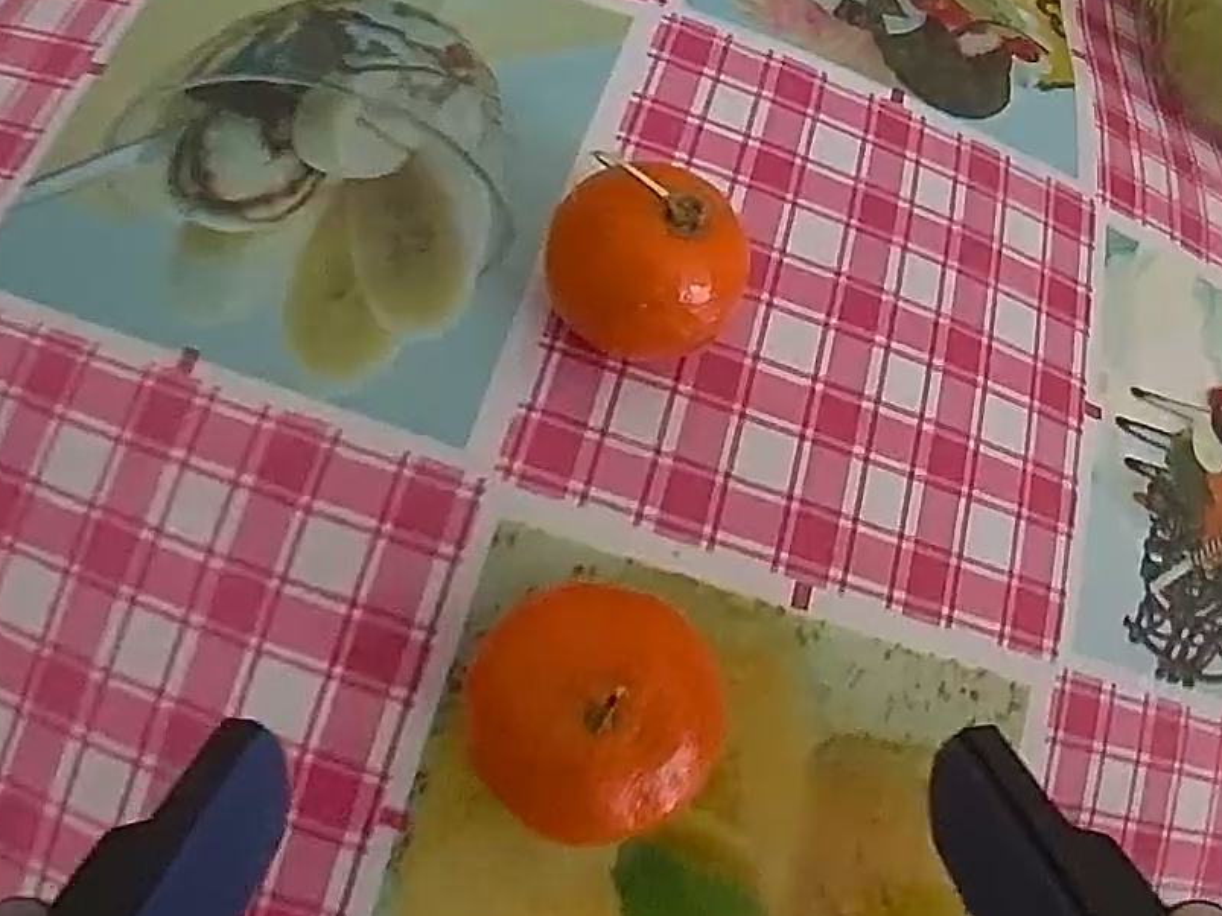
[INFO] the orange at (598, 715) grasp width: 38 mm
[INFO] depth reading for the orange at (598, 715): 123 mm
